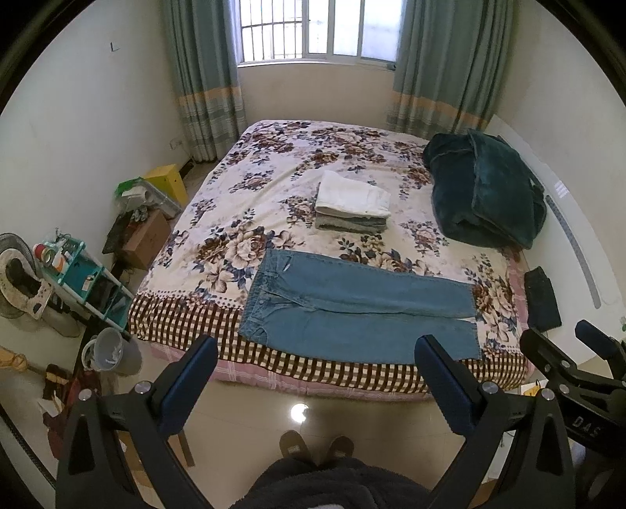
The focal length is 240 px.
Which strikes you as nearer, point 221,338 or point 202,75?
point 221,338

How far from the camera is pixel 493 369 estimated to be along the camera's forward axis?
2.431ft

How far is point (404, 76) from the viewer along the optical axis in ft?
4.664

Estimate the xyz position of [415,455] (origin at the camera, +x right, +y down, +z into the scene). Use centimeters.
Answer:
(53.2, 103.6, 91.3)

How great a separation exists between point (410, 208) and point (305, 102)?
1.501 metres

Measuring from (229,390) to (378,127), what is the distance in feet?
7.913

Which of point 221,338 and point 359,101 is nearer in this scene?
point 221,338

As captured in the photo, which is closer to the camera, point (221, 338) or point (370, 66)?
point (221, 338)

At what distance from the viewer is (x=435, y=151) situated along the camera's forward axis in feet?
4.101

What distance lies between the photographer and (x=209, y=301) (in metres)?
0.869

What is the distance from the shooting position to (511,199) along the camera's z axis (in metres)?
0.871

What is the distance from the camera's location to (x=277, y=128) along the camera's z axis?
172.8 centimetres

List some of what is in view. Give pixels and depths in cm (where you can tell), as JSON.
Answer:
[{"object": "folded dark garment", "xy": [542, 300]}, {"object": "bed", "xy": [274, 157], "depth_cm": 145.3}, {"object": "dark green blanket", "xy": [485, 188], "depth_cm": 91.8}]

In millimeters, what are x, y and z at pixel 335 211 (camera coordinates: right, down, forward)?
(77, -237, 1037)

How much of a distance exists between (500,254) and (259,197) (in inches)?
55.41

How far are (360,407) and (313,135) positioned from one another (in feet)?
6.028

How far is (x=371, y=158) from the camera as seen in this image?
1464 mm

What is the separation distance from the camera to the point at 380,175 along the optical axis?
54.30 inches
